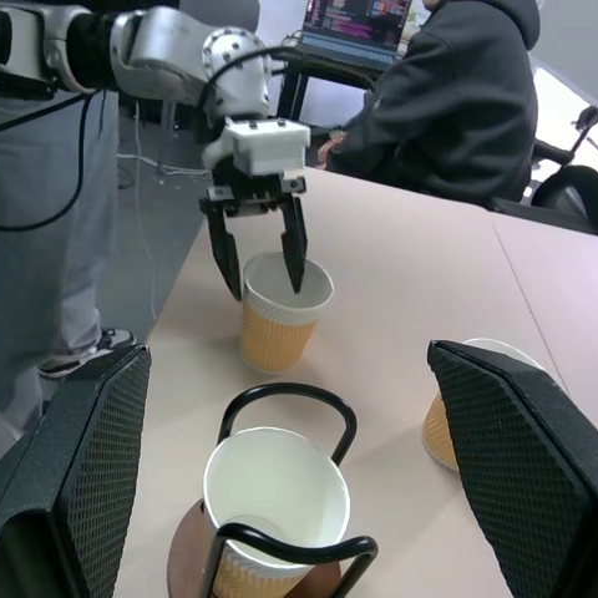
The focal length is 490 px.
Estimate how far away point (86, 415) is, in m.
0.072
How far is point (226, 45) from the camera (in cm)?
37.1
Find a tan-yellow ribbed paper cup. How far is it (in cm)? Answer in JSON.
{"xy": [280, 317], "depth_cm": 36.7}
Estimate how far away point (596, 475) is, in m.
0.061
